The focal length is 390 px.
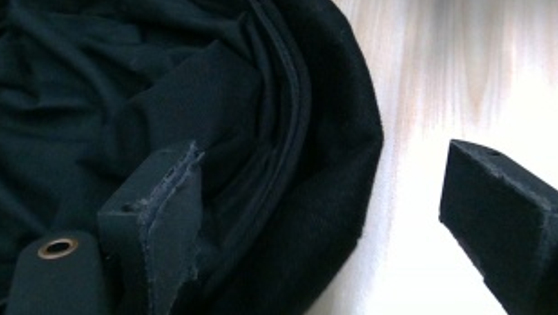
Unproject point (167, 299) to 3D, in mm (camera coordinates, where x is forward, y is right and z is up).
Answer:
(79, -22, -28)

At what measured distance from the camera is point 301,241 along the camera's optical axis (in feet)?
0.410

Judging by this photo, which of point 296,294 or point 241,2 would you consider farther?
point 241,2

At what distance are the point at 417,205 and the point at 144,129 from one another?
11.8cm

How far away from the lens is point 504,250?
0.257ft

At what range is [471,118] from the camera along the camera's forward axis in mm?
190

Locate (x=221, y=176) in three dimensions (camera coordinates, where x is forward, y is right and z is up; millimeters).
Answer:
(141, -20, -7)

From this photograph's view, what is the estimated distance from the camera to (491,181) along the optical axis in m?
0.081

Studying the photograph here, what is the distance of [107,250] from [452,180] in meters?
0.078

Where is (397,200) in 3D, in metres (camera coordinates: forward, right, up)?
(0.175, 0.053, -0.019)

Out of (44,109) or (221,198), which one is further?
(44,109)

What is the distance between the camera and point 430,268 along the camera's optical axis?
163 millimetres

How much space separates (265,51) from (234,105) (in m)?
0.032

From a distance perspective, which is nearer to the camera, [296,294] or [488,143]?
[296,294]

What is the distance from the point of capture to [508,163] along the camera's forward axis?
0.276 ft

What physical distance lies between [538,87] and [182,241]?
19.8cm

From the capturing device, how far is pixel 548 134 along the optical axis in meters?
0.186

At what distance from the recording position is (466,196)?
0.091 m

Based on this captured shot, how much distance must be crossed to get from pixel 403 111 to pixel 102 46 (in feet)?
0.475

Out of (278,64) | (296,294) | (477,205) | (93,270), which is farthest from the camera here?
(278,64)

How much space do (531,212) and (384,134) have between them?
12.0cm

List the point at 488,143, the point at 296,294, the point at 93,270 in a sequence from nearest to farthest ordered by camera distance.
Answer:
the point at 93,270 < the point at 296,294 < the point at 488,143

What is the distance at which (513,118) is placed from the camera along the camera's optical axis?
0.190 meters
